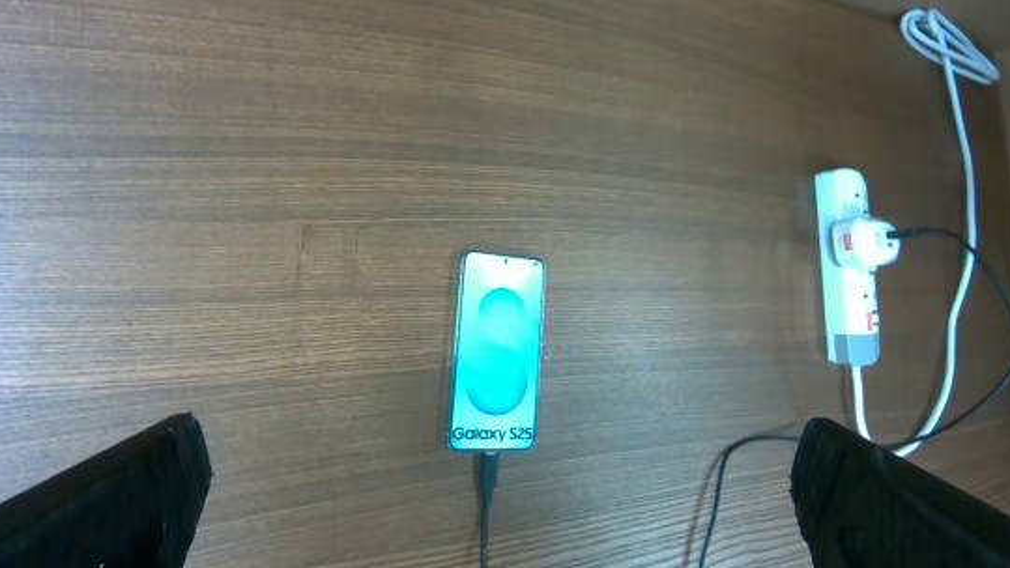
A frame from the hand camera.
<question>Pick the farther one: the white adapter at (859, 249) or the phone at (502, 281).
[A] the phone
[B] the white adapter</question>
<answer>[B]</answer>
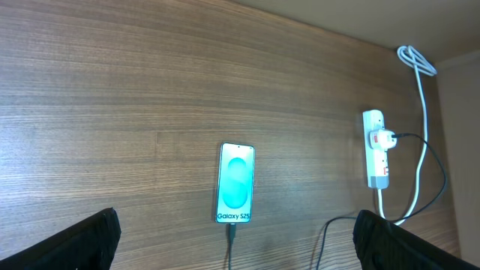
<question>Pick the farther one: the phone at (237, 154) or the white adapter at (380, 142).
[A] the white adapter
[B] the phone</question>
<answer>[A]</answer>
